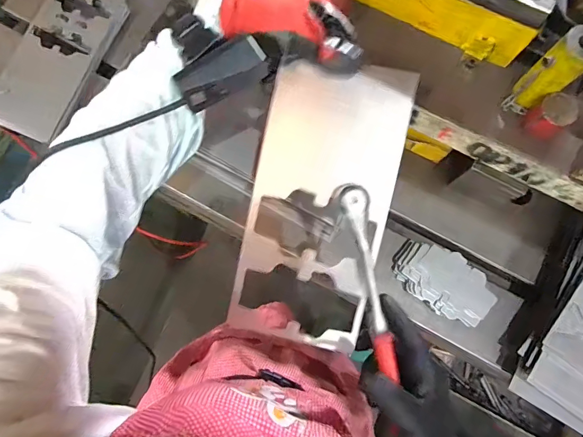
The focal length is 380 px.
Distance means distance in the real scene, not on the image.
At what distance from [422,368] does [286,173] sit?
204 mm

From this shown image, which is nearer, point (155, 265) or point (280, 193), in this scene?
point (280, 193)

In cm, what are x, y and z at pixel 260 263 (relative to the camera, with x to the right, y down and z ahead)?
(-2.8, 4.2, 35.1)

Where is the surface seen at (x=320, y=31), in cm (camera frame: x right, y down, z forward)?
(2.4, -15.3, 31.2)

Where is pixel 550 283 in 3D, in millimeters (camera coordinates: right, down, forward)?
(353, 89, 522)

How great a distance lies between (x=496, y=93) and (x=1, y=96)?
2.347 feet

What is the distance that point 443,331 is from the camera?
53.5 cm

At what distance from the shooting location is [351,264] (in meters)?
0.343

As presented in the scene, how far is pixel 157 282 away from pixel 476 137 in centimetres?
138.2

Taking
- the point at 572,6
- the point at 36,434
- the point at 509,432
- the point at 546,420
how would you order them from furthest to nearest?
the point at 509,432 → the point at 546,420 → the point at 572,6 → the point at 36,434

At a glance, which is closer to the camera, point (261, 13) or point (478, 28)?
point (261, 13)

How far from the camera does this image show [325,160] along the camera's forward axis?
336 millimetres

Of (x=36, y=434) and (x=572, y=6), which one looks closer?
(x=36, y=434)

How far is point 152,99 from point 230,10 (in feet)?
0.308

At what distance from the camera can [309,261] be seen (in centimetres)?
34.9

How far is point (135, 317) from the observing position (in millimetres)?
1448

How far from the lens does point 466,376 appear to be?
0.780m

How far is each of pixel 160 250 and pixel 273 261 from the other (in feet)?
4.259

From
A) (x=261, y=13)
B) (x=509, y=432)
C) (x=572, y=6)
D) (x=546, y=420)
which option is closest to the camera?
(x=261, y=13)

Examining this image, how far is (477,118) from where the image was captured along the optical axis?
0.457 meters

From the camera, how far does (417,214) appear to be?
58.2cm

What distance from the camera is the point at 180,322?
141.8 centimetres

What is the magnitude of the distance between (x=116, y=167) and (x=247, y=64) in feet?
0.428
